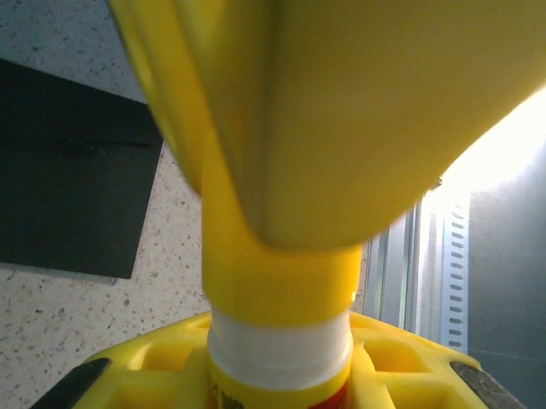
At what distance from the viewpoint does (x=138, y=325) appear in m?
0.216

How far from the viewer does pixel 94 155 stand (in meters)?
0.223

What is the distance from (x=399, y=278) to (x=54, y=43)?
335 millimetres

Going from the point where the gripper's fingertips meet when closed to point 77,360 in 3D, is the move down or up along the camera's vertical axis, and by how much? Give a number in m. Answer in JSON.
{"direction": "down", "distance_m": 0.061}

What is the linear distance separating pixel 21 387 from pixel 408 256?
12.15 inches

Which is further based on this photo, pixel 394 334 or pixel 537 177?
pixel 537 177

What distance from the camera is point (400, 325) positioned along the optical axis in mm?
300

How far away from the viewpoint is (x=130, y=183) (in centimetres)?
22.9

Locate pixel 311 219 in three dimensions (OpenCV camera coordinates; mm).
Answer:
(5, 2, 41)

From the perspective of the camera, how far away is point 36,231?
0.664 ft

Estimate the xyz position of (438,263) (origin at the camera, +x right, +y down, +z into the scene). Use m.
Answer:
(0.166, 0.060, 0.332)

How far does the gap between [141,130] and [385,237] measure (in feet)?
0.753

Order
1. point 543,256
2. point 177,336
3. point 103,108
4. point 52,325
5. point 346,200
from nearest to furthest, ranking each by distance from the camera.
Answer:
point 346,200
point 177,336
point 52,325
point 103,108
point 543,256

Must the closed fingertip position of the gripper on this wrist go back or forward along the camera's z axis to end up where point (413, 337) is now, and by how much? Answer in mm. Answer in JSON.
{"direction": "back", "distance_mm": 20}

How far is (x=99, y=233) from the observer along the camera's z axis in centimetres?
21.6

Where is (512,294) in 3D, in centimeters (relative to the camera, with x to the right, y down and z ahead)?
(27.3, 10.3, 37.5)

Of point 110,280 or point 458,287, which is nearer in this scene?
point 110,280

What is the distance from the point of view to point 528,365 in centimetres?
36.0

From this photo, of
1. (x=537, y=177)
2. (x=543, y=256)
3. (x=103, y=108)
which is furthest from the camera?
(x=537, y=177)

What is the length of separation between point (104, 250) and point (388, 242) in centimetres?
23.9

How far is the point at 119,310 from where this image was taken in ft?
0.701

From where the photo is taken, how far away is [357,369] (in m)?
0.060

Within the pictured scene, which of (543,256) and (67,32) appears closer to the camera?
(67,32)

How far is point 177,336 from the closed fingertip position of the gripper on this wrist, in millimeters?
30

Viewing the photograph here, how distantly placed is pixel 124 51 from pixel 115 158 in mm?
83

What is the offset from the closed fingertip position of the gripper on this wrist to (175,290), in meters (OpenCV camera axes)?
(-0.069, 0.025, 0.136)

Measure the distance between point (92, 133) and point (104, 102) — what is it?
0.025m
